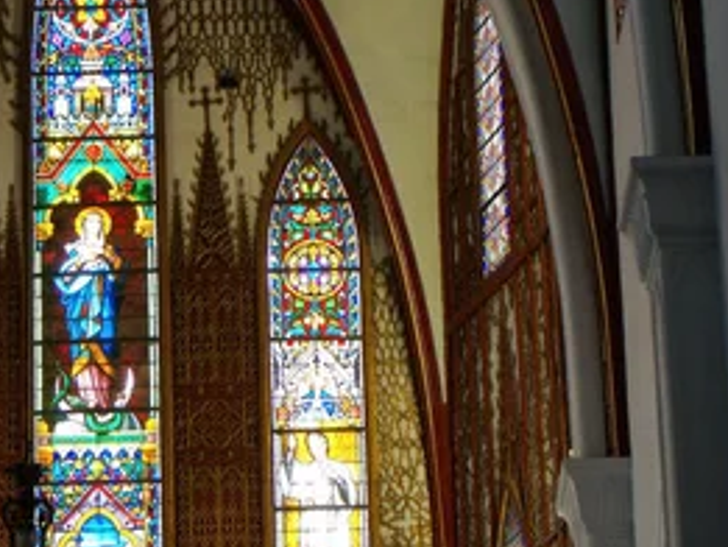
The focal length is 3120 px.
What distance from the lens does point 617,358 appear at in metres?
18.4

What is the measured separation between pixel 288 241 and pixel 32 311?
6.57 feet

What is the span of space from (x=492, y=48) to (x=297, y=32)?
2.26 m

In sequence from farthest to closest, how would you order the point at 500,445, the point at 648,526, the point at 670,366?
1. the point at 500,445
2. the point at 648,526
3. the point at 670,366

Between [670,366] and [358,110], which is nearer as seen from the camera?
[670,366]

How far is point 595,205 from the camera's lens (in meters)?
18.6

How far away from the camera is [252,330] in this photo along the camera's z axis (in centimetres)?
2325

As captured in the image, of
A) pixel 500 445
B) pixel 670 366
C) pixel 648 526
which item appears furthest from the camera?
pixel 500 445

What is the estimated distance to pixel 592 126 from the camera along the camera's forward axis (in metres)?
18.7

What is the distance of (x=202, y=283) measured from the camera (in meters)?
23.4

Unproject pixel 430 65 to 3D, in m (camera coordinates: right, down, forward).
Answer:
(0.50, -1.55, 23.38)

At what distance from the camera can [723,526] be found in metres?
14.4

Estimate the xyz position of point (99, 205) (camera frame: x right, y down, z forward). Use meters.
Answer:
(-2.01, -0.52, 23.60)

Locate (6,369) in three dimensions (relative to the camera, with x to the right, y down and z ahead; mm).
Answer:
(-2643, 712, 23031)

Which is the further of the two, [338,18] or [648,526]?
[338,18]

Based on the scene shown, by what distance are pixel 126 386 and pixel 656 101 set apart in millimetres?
8570

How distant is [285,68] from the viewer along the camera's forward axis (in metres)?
23.9

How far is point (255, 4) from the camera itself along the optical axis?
2405cm

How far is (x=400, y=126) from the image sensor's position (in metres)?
23.4

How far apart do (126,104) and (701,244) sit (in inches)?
377

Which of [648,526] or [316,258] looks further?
[316,258]

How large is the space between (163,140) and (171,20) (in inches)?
39.2

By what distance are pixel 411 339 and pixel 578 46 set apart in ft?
15.7
